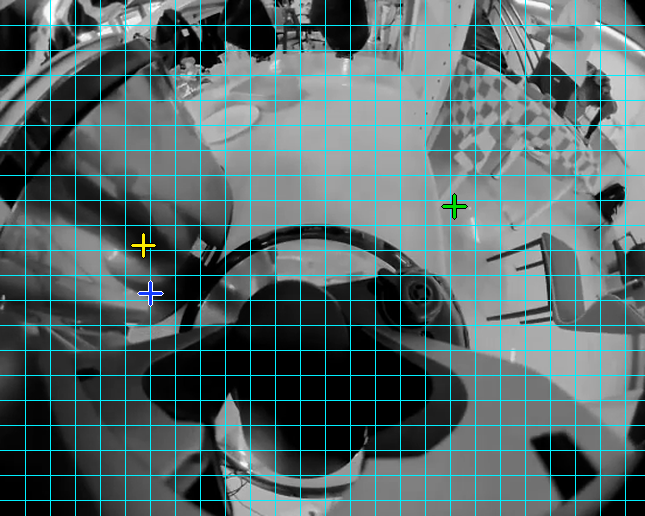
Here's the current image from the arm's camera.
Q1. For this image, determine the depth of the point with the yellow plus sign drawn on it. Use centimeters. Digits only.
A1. 8.9

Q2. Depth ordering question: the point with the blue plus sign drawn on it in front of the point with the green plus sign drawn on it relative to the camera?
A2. yes

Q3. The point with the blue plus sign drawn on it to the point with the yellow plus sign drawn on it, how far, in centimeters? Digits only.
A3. 5.1

